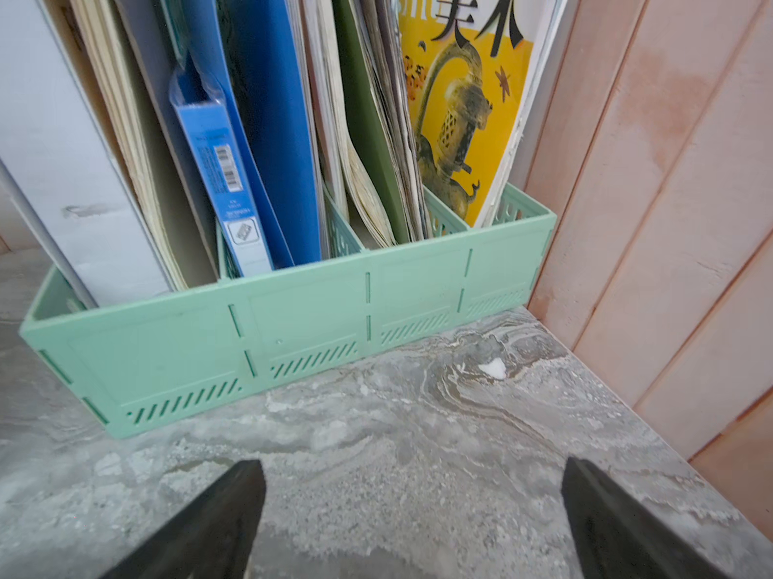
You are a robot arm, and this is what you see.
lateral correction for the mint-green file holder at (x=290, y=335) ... left
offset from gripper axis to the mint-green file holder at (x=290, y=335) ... left by 84 millimeters, down by 34 millimeters
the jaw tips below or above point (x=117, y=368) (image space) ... below
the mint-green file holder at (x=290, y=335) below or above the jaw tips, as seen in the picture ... above
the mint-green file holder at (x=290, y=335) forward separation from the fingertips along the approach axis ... 117 millimeters
